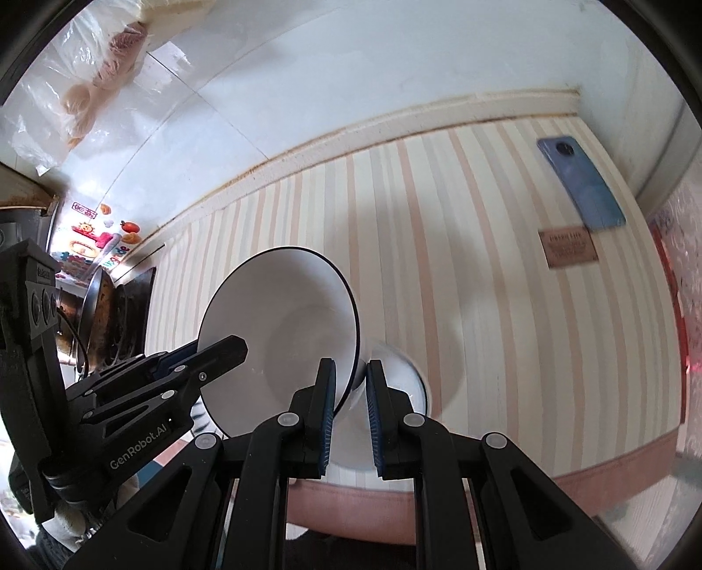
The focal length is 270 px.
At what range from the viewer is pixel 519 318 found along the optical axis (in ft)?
0.781

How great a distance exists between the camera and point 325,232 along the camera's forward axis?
36.5 cm

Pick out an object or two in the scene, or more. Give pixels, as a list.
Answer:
- pan (105, 316)

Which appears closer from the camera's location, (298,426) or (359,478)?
(298,426)

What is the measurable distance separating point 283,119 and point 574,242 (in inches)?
16.68

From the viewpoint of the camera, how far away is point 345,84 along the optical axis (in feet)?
0.920

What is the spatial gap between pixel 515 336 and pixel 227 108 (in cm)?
47.3

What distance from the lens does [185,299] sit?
1.553 feet

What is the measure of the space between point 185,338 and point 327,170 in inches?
15.56

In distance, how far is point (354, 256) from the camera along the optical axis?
13.21 inches

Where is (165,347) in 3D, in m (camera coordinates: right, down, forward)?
(-0.394, 0.104, 0.469)

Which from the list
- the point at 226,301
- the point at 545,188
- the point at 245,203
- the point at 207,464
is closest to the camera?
the point at 207,464

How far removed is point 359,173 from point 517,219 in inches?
9.07

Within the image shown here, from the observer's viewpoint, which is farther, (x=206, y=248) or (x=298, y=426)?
(x=206, y=248)

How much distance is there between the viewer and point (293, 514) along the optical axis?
27.0 centimetres

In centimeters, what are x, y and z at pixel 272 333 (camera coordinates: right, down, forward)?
(-5.4, 2.4, 17.7)

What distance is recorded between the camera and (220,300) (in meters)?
0.152

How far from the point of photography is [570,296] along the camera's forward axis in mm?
218
